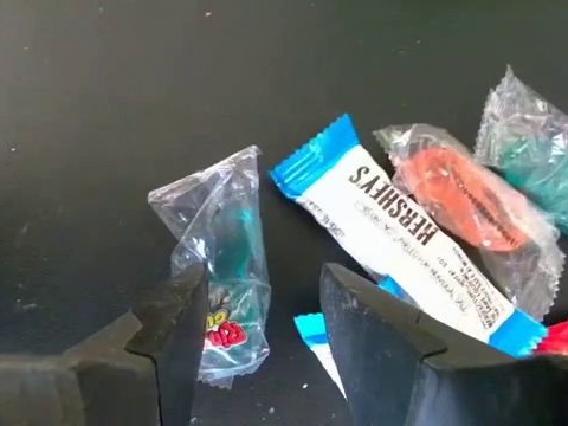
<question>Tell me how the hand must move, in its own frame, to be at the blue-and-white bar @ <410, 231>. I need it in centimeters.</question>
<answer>About 4.2 centimeters to the right, 1.2 centimeters up and 0.9 centimeters forward.</answer>
